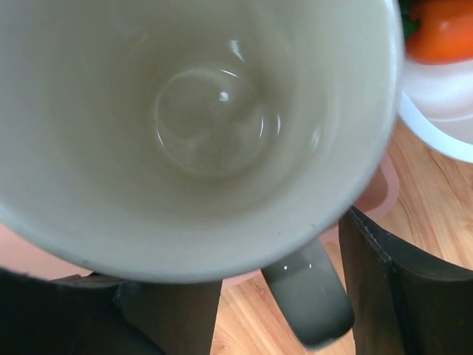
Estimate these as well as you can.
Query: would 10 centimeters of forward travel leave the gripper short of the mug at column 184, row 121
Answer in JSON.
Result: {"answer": false}
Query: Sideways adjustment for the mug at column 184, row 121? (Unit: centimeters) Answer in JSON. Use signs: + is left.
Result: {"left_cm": 5.6}
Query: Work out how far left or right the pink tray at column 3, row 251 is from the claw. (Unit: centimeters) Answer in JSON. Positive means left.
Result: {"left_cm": 18.0}
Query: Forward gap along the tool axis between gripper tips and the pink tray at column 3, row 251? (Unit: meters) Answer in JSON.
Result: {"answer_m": 0.012}
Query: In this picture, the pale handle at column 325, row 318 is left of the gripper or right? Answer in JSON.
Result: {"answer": "right"}
